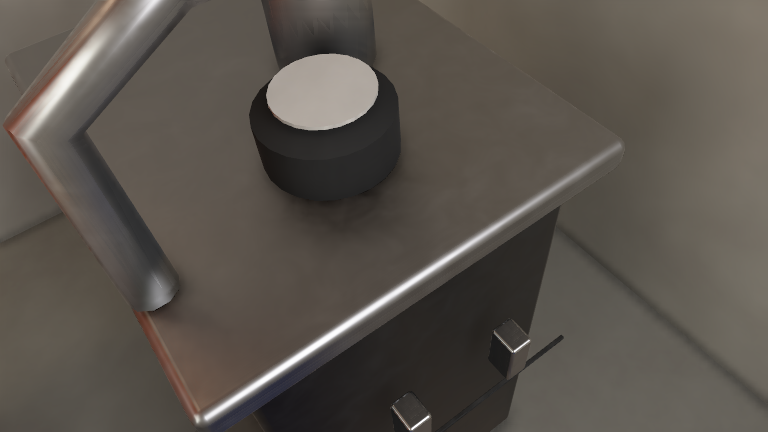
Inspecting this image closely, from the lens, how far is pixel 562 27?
1.459 m

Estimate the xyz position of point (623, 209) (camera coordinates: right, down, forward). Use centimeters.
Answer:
(63.5, -1.7, 160.6)

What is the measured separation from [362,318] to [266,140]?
0.231m

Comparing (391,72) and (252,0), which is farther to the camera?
(252,0)

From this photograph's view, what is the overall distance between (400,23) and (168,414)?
1224 millimetres

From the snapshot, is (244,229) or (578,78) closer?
(244,229)

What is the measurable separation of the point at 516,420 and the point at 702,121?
0.836 metres

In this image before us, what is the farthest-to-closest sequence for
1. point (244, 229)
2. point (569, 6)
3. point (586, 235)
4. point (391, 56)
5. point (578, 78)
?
point (586, 235), point (578, 78), point (569, 6), point (391, 56), point (244, 229)

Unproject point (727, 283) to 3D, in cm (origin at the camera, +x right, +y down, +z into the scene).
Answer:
(81.1, 15.9, 143.1)

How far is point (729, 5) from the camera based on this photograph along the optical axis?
1090mm

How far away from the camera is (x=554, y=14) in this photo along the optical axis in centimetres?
146.0

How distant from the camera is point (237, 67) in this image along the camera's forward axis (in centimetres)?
90.0

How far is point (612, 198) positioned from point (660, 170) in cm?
20.6

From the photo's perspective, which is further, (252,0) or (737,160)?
(737,160)

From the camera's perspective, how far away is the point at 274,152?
0.685 m

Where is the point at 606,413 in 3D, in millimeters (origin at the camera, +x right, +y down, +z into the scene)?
(565, 501, 1538)

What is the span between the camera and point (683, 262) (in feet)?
4.982

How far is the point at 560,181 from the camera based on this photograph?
721 mm

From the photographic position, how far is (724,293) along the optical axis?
4.774ft

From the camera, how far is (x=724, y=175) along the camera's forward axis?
1.284 m

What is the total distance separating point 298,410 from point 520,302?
1.448ft

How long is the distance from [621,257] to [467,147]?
1.126 meters

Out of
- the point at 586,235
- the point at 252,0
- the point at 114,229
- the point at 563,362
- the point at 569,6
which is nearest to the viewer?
the point at 114,229
